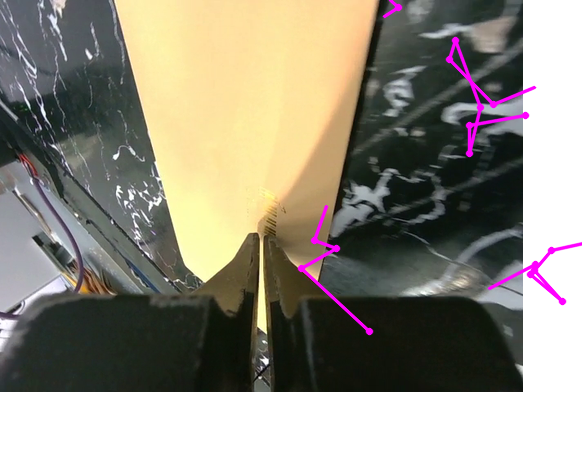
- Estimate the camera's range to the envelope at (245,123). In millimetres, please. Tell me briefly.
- 119 millimeters.
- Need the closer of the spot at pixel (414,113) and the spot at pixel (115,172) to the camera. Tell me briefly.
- Should be the spot at pixel (414,113).
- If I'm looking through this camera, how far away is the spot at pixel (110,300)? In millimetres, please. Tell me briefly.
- 34 millimeters or so.
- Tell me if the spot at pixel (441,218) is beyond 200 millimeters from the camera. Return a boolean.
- False
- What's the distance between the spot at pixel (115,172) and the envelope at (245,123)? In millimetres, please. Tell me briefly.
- I get 166 millimeters.
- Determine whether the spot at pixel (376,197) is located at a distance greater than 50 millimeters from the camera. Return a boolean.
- True
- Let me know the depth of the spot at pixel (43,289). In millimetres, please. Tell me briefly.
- Close to 2023 millimeters.
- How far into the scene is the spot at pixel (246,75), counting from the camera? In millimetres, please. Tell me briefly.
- 106 millimeters or so.
